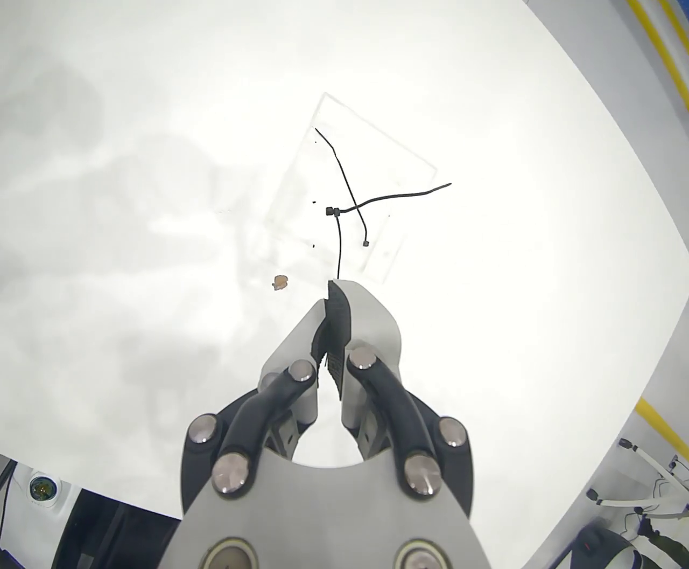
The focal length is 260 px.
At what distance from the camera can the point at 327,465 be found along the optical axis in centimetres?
24.7

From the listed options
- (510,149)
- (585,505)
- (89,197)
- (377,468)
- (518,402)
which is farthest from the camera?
(585,505)

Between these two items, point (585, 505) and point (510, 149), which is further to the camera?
point (585, 505)

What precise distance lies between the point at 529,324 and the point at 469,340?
0.081 m

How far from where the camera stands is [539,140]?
0.258 metres

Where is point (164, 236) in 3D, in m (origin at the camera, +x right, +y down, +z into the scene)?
(-0.129, -0.037, 0.193)

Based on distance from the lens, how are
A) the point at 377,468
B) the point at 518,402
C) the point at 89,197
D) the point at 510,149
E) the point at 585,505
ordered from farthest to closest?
1. the point at 585,505
2. the point at 518,402
3. the point at 510,149
4. the point at 89,197
5. the point at 377,468

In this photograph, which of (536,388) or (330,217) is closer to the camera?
(330,217)

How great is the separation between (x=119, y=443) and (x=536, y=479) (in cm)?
46.3

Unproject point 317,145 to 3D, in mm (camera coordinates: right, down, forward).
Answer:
(-17, -114, 209)

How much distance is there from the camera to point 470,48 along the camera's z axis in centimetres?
22.7

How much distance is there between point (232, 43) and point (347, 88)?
0.092 m

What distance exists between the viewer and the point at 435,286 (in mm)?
251

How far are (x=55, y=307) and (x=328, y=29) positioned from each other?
299 mm

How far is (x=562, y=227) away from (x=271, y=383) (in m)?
0.349

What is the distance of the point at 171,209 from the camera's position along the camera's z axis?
0.191 metres

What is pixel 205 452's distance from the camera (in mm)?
66

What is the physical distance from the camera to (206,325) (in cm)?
20.7

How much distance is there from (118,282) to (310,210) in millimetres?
153

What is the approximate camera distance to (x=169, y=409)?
0.687ft

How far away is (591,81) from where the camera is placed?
0.263m

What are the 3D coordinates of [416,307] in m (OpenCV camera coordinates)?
(0.074, 0.021, 0.249)
